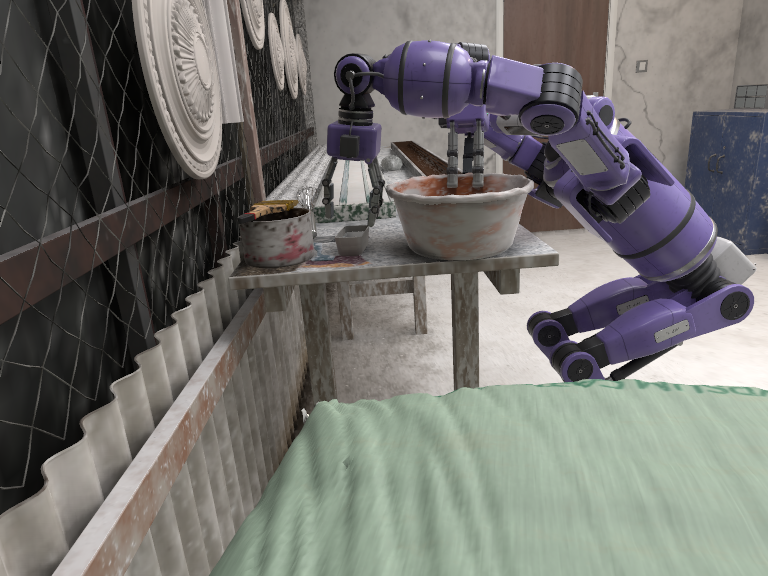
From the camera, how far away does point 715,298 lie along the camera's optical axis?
1.342m

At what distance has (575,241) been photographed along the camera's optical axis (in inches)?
164.11

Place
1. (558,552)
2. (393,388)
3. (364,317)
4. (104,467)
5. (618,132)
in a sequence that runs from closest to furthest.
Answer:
1. (558,552)
2. (104,467)
3. (618,132)
4. (393,388)
5. (364,317)

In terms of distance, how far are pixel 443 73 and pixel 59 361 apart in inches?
28.40

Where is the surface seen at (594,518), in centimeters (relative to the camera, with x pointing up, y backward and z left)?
(-8.5, -19.8, -7.7)

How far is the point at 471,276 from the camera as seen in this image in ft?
4.208

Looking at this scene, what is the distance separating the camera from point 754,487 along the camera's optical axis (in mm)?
206

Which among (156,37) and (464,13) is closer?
(156,37)

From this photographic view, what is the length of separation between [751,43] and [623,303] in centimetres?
364.9

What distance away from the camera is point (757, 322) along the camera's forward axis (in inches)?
101.02

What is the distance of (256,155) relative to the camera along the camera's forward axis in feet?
5.461

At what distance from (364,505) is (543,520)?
0.068 meters

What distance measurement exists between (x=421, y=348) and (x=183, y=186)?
5.331ft

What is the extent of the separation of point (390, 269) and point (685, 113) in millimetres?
4260

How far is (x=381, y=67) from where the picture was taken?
91.8 centimetres

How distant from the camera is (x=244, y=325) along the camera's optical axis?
3.777 feet

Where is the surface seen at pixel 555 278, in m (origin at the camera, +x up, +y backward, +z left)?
(0.059, -3.367, -1.069)

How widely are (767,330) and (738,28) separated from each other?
2.826 meters

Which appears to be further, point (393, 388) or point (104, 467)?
point (393, 388)

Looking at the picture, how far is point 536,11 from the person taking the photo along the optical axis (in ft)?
13.045

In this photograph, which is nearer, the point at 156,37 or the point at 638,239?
the point at 156,37

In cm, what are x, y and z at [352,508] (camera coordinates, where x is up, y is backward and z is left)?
(-8.7, -21.4, 1.2)

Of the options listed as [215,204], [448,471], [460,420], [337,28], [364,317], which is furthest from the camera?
[337,28]
